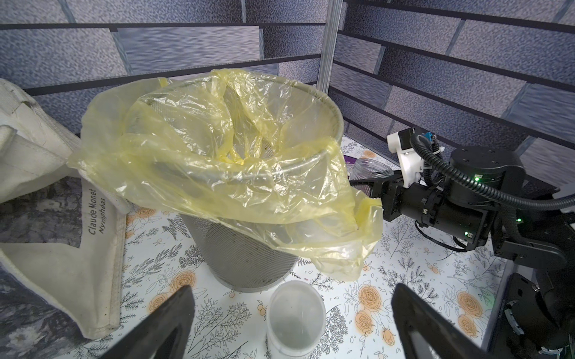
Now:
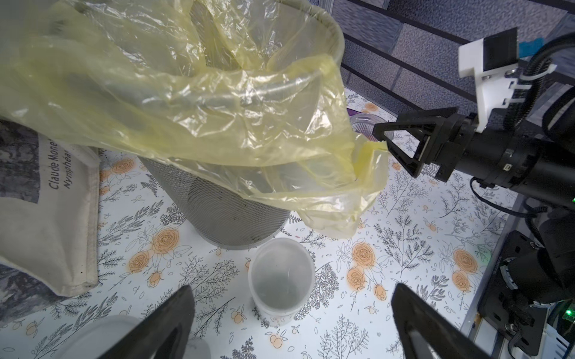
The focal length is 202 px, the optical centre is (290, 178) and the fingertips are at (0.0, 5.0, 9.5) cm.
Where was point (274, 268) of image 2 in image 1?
[289, 310]
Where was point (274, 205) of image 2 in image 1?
[292, 252]
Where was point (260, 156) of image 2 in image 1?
[286, 216]
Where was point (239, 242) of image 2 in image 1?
[251, 285]
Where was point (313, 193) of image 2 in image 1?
[324, 243]
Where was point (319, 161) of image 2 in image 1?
[327, 216]
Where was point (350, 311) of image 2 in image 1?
[360, 357]
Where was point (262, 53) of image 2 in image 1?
[277, 122]
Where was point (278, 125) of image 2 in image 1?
[298, 193]
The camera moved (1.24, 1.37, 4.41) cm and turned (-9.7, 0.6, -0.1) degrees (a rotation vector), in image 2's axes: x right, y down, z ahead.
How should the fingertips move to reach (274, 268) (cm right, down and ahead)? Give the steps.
Same point in image 1: (289, 310)
Lens distortion: small
Without the rotation = (289, 310) rotated by (9.7, -0.6, 0.1) degrees = (287, 266)
Disparity in x = 287 − 274 = 13 px
Pixels from centre = 287 − 290 = -3 px
Depth = (focal length × move right − pixels from centre × move ahead) ÷ disparity = (202 × 1.24 − (-3) × 4.41) ÷ 13 = (250.48 − (-13.23)) ÷ 13 = 263.71 ÷ 13 = 20.3 cm
Right of the camera ≈ -1.6 cm
Down from the camera ≈ 8.5 cm
Offset = (right, down, depth) − fingertips = (-1.6, 8.5, 20.3) − (0.0, 5.0, 9.5) = (-1.6, 3.5, 10.8) cm
Between the fingers? no
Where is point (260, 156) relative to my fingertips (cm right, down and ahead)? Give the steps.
Same point in image 1: (286, 216)
Lens distortion: small, but non-square pixels can throw off triangulation
Estimated depth ≈ 12.2 cm
Right of the camera = (x − centre x) × depth ÷ focal length = (260 − 290) × 12.2 ÷ 202 = -1.8 cm
Down from the camera = (y − centre y) × depth ÷ focal length = (156 − 178) × 12.2 ÷ 202 = -1.3 cm
Offset = (right, down, depth) − fingertips = (-1.8, -1.3, 12.2) − (0.0, 5.0, 9.5) = (-1.8, -6.3, 2.7) cm
Between the fingers? no
